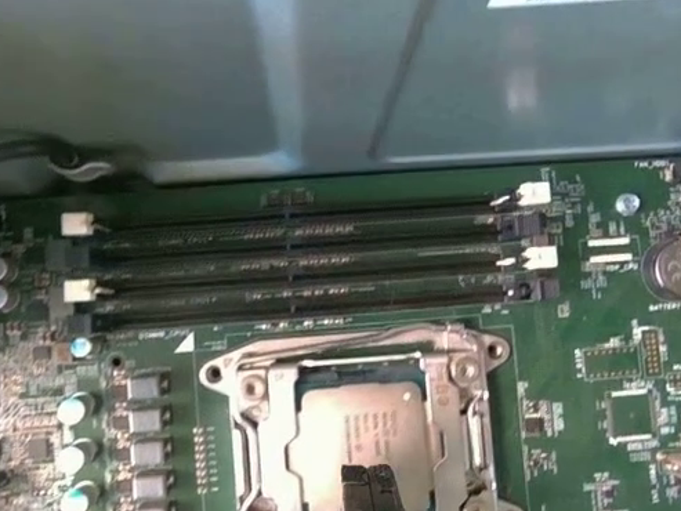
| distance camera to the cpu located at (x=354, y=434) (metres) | 0.17 |
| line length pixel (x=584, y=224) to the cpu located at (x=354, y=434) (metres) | 0.11 |
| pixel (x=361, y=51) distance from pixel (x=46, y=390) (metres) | 0.15 |
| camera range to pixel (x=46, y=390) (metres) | 0.18 |
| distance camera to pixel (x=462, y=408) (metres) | 0.18 |
